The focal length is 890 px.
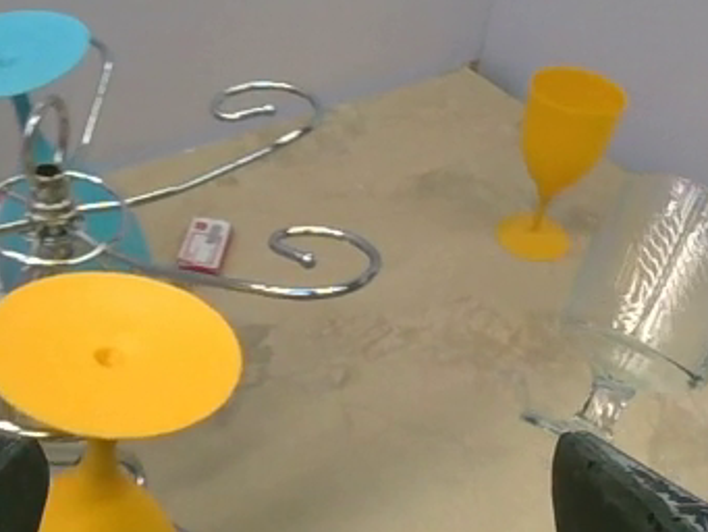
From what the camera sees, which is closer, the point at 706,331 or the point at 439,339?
the point at 706,331

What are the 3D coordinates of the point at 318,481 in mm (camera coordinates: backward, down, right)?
(-644, 156, -26)

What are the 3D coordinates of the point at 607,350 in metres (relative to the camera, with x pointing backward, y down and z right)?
(-0.361, 0.034, 0.102)

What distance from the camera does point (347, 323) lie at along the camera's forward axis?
0.771 metres

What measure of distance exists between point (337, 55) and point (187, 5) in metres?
0.213

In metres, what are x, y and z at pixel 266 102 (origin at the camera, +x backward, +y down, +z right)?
(-0.984, -0.178, -0.096)

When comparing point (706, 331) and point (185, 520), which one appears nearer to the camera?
point (706, 331)

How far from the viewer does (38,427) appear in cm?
24.2

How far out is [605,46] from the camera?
102.9cm

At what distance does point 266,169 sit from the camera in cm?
93.5

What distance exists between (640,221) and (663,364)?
0.058 meters

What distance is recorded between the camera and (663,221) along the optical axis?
1.172ft

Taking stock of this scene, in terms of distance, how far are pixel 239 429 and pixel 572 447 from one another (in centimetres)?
55.6

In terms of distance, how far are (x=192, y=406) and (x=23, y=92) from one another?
0.197 metres

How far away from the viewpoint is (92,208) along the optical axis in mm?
342

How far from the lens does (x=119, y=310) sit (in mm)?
272

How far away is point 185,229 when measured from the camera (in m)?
0.843

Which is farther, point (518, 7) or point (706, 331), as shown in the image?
point (518, 7)

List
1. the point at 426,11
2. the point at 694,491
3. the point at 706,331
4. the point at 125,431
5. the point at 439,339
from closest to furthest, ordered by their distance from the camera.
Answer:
the point at 125,431, the point at 706,331, the point at 694,491, the point at 439,339, the point at 426,11

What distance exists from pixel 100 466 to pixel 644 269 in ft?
0.720

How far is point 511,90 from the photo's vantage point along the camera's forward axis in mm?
1167

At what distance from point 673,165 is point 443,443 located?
497 mm

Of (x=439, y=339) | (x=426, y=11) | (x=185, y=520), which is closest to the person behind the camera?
(x=185, y=520)
